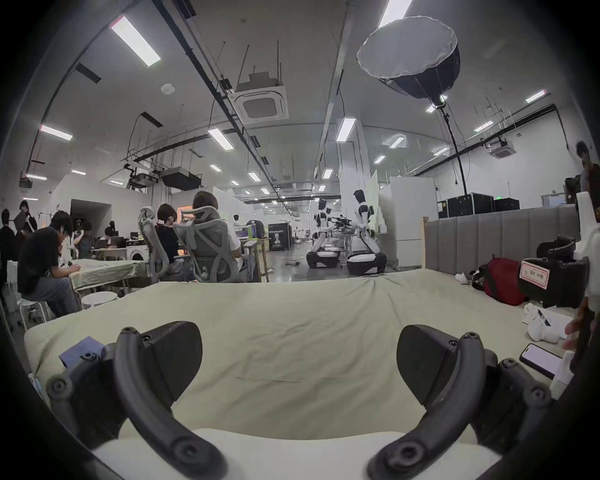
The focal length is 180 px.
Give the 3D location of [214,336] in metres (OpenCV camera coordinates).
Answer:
(-0.262, 0.290, 0.449)

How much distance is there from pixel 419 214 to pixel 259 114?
3774 mm

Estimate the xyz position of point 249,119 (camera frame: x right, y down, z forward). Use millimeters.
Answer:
(-1086, -2587, 3127)

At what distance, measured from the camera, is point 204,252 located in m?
1.245

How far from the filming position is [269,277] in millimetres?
3375

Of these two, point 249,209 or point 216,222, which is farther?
point 249,209

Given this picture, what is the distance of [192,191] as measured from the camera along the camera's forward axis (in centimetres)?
633.2

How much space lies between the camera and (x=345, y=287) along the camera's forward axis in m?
0.901

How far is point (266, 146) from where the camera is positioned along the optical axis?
22.006 ft

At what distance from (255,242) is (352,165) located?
224.04 inches

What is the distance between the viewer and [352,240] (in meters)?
4.212

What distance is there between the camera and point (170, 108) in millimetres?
3527

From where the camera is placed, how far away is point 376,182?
368.6cm

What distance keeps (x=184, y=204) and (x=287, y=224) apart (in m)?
4.499

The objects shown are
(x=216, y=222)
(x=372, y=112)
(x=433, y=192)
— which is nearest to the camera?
(x=216, y=222)

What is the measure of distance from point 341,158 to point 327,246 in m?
3.611

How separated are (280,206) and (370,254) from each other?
221.38 inches

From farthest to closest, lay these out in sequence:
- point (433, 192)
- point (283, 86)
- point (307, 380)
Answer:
point (433, 192) → point (283, 86) → point (307, 380)

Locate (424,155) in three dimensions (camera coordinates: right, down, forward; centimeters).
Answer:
(562.1, -386.7, 620.8)

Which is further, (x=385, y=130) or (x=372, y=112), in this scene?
(x=385, y=130)

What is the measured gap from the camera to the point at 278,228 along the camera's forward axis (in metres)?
7.456

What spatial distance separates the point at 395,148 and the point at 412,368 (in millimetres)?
8368

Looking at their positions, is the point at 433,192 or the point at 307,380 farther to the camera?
the point at 433,192
